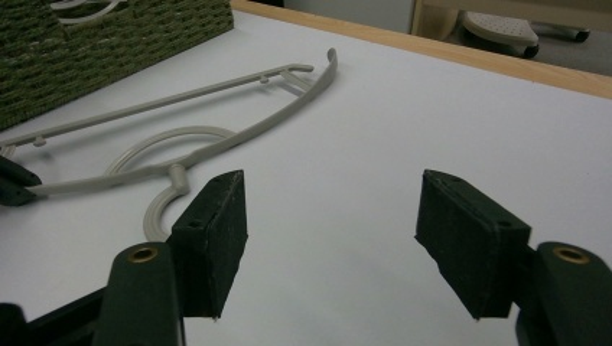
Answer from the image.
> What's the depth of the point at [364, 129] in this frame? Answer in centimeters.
Approximately 30.0 centimeters
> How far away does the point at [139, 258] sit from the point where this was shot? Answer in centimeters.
Approximately 6.9 centimeters
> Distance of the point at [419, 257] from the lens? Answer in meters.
Approximately 0.202 meters
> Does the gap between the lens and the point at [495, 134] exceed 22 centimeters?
Yes
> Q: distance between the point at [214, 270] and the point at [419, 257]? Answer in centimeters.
Approximately 16.2 centimeters
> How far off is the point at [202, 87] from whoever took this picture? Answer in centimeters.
Approximately 38.1 centimeters
